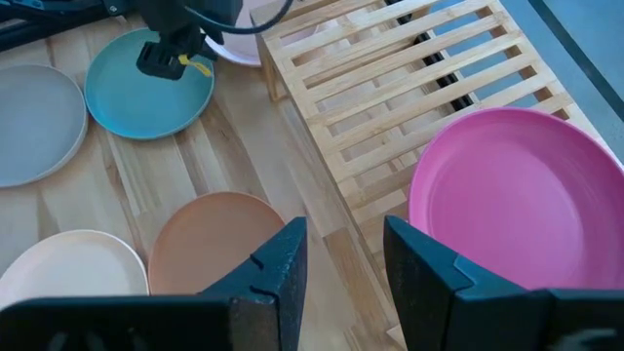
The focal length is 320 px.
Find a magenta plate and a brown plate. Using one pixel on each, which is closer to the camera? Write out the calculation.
Magenta plate: at (517, 191), depth ≈ 27.9 cm
Brown plate: at (221, 225), depth ≈ 43.5 cm
Depths: 27.9 < 43.5
Closer: magenta plate
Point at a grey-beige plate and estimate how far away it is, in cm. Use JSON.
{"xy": [42, 100], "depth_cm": 47.1}
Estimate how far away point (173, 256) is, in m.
0.421
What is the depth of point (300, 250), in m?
0.080
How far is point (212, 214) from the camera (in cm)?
43.8
